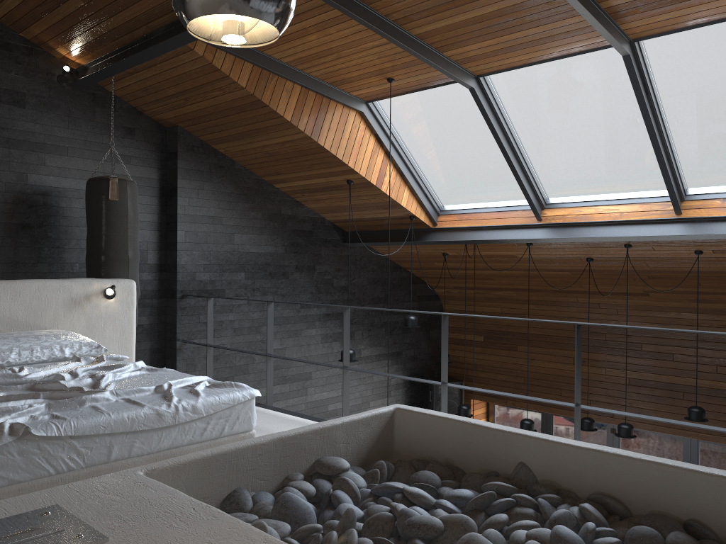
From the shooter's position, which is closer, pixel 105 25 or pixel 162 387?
pixel 162 387

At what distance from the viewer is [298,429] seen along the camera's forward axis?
8.05 ft

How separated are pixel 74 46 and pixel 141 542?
5.07 meters

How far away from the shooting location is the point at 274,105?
18.1 feet

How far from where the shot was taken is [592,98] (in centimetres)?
521

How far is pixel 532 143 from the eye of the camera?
5885 mm

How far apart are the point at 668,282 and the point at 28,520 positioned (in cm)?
683

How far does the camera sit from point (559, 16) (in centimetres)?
431

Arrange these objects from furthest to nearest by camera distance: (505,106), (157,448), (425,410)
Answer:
(505,106) → (425,410) → (157,448)

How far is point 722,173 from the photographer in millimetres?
5205

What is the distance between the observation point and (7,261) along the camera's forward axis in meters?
5.36

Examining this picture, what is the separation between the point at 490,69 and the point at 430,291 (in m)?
4.69

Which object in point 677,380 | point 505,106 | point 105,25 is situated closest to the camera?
point 105,25

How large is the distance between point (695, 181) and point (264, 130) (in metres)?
3.87

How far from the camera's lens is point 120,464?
250 cm

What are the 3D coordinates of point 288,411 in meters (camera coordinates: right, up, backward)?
(-0.61, -1.17, -5.22)

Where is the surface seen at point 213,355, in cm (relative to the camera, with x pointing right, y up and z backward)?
(-159, -91, -670)

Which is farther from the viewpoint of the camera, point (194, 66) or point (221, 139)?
point (221, 139)

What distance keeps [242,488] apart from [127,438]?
609 millimetres

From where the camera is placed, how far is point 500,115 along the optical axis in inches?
224

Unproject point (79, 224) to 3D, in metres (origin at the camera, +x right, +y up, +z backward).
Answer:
(-2.63, 0.43, -5.83)

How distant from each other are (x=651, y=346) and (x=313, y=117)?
4980mm

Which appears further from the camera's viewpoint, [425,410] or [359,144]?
[359,144]
